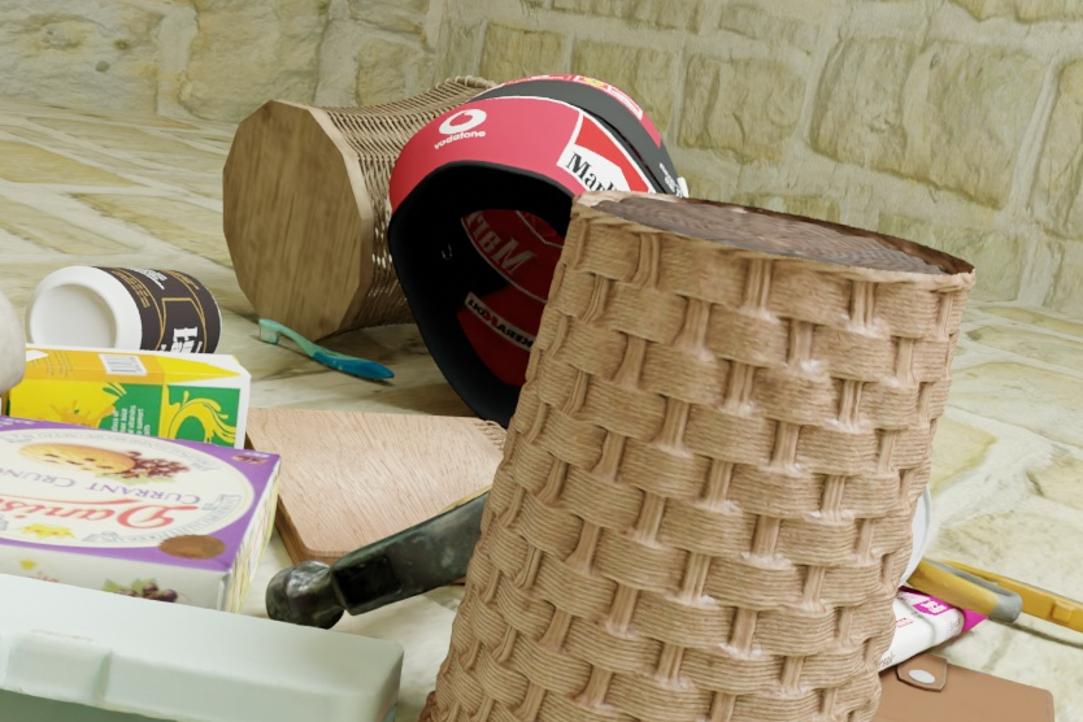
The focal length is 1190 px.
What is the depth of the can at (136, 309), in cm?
74.2
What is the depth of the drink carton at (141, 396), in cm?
62.6
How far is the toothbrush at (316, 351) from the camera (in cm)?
91.3
